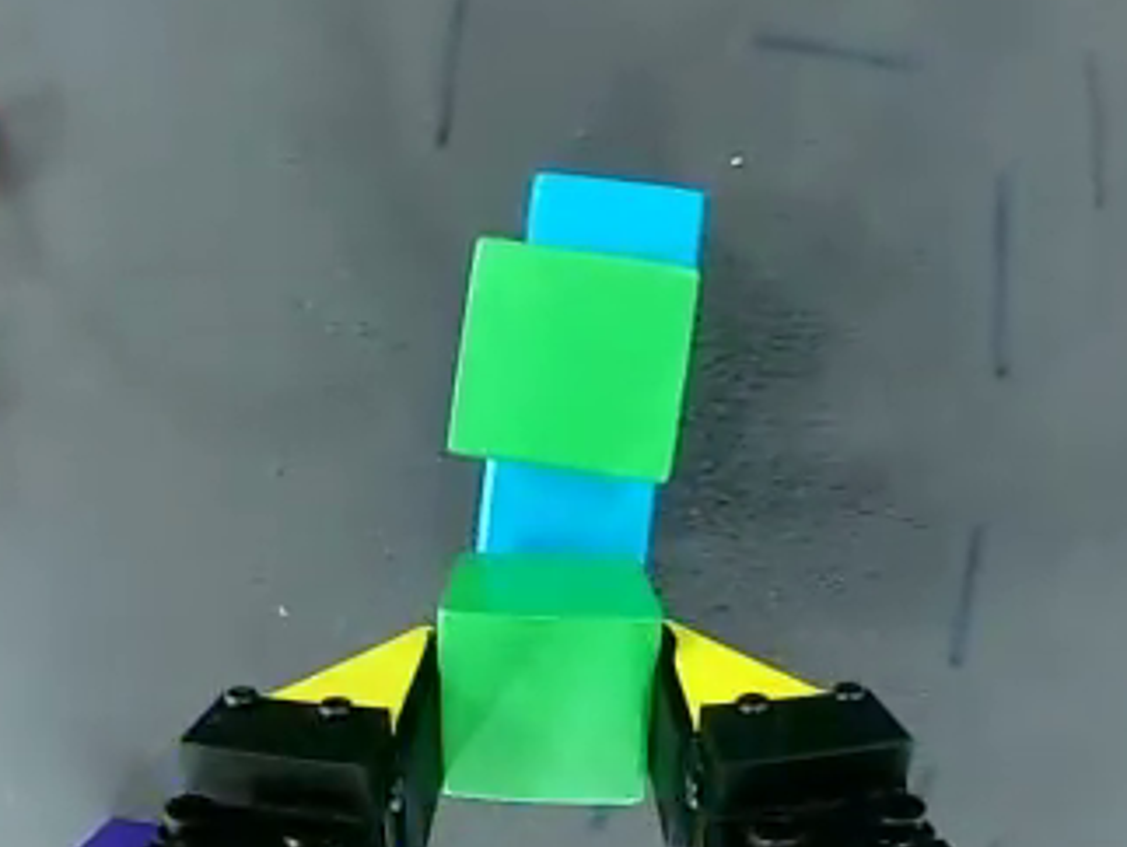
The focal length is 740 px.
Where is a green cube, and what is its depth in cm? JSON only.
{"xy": [575, 337], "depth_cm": 9.7}
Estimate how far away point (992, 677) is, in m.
0.152
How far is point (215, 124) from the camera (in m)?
0.158
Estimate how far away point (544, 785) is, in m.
0.091
